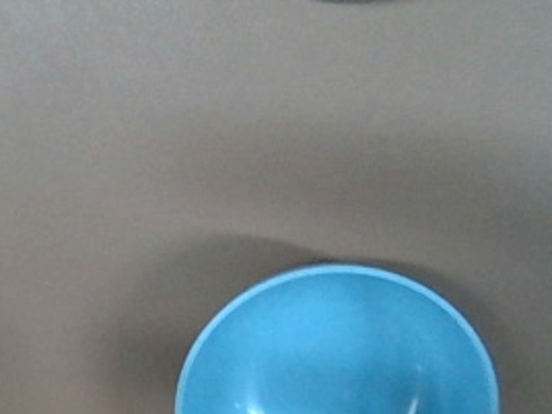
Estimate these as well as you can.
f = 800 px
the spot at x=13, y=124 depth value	35.9 centimeters
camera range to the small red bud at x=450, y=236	not in frame
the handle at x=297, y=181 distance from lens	no handle in view
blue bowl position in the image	x=340, y=412
